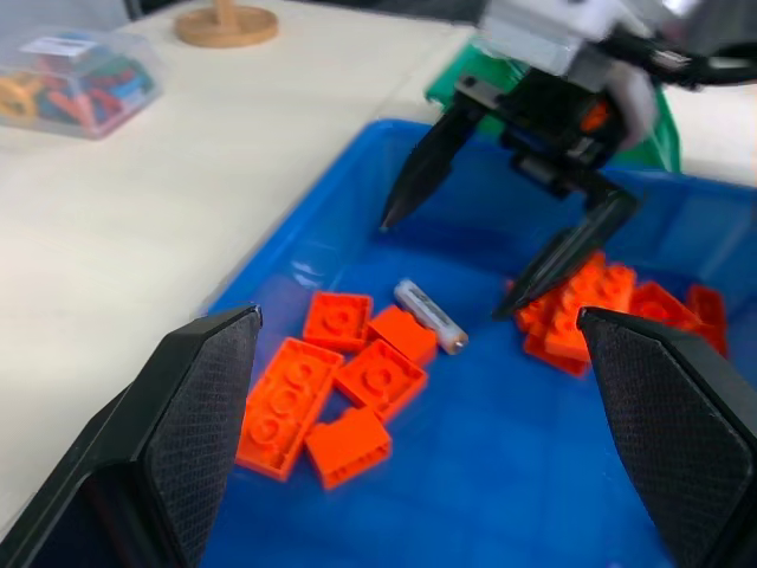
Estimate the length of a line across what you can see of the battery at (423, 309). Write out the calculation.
Real size ~ 4.9 cm
Endpoints: (398, 284), (462, 349)
Size in pixels = sqrt((462 - 398)**2 + (349 - 284)**2) = 91 px
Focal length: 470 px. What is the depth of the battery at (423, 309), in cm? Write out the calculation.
Distance from the camera = focal length * real size / size in pixels = 470 * 4.9 / 91 = 25.3 cm
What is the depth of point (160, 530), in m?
0.06
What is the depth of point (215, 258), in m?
0.30
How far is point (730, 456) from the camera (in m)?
0.06
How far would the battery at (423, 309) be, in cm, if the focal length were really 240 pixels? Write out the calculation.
Distance from the camera = focal length * real size / size in pixels = 240 * 4.9 / 91 = 12.9 cm
